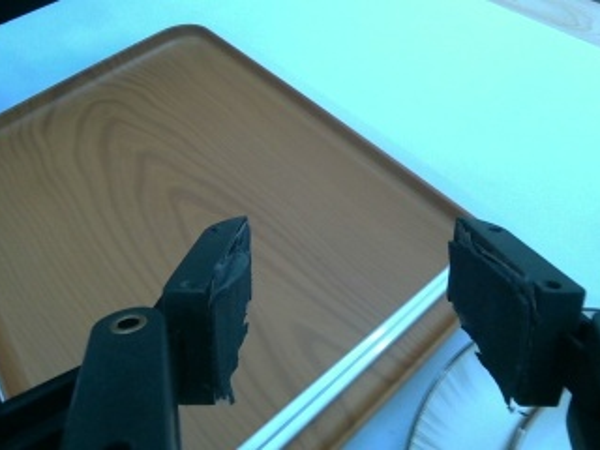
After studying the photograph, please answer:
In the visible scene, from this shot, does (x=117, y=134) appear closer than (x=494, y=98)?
No

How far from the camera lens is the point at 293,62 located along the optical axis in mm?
369

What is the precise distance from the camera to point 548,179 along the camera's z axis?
0.27m

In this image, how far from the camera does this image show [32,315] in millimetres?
258

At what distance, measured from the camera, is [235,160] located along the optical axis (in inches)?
12.07

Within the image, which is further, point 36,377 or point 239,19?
point 239,19

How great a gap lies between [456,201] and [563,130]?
0.350 ft

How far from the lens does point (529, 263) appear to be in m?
0.08

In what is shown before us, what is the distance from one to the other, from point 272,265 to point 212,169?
0.10m

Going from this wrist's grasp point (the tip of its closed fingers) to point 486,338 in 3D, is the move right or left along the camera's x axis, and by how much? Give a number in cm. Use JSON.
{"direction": "right", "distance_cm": 2.5}

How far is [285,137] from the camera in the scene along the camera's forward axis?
1.028ft

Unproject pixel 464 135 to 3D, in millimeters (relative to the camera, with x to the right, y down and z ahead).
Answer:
(123, -67, 299)

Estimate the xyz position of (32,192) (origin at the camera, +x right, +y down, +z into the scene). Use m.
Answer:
(-0.203, -0.025, 0.316)

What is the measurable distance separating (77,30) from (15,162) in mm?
190

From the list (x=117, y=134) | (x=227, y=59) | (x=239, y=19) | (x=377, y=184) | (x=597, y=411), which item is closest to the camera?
(x=597, y=411)

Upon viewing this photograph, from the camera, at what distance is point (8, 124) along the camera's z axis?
14.25 inches

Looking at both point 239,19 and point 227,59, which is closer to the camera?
point 227,59

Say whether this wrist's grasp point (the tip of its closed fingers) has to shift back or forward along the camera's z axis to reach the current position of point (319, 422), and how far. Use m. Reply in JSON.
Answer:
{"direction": "forward", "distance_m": 0.091}

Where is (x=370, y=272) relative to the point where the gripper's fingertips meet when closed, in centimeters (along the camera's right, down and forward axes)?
(2.9, 2.2, 13.2)

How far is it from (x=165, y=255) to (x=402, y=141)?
187 mm

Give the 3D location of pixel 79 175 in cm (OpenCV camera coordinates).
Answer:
(-16.9, -3.8, 31.9)

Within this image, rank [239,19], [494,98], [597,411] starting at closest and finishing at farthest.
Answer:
[597,411] → [494,98] → [239,19]

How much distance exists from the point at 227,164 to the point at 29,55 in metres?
0.29

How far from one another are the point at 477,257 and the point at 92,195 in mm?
293

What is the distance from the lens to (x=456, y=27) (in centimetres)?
37.2

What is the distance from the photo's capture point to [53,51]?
1.398 ft

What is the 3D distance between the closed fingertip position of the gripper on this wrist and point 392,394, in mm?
121
